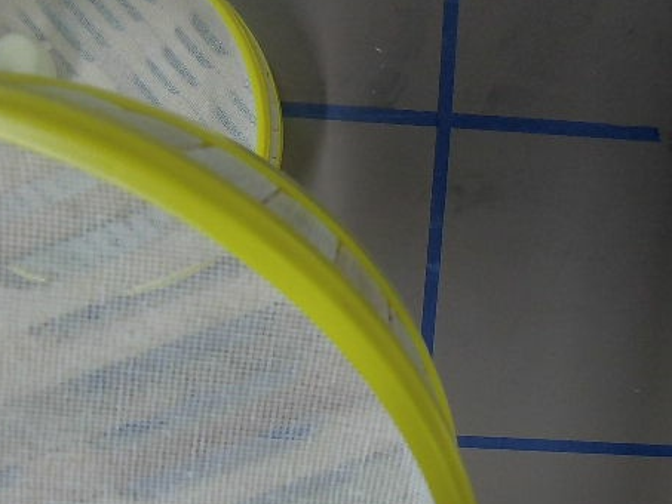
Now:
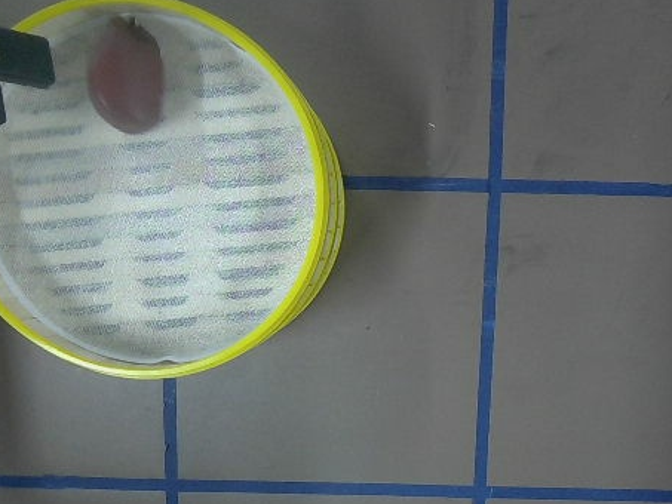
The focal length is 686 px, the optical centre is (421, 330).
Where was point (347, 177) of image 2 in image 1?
[285, 102]
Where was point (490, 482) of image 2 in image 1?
hidden
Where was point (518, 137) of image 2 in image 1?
[471, 67]
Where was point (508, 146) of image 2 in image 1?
[459, 76]
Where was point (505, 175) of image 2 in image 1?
[455, 109]
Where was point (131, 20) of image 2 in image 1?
out of view
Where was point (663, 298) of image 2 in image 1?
[616, 247]
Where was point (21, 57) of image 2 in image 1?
moved
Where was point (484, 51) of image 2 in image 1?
out of view
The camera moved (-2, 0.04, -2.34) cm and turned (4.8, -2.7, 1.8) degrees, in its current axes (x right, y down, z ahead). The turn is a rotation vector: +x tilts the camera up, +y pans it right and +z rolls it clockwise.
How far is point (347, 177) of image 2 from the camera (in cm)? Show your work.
Match in image 1: (285, 102)
Lens distortion: small
Corrected for the turn = (285, 102) rotated by (-4.8, 2.7, -1.8) degrees = (315, 170)
Parallax in x = 315 - 347 = -32 px
Pixels from centre = 315 - 421 = -106 px
Depth = (focal length × move right - pixels from centre × move ahead) / parallax = (686 × (-2) - (-106) × (-2.34)) / (-32) = (-1372 - 248.04) / (-32) = -1620.04 / (-32) = 50.6 cm
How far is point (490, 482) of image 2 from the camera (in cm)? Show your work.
Match in image 1: hidden, so can't triangulate
Estimated depth ≈ 54.2 cm
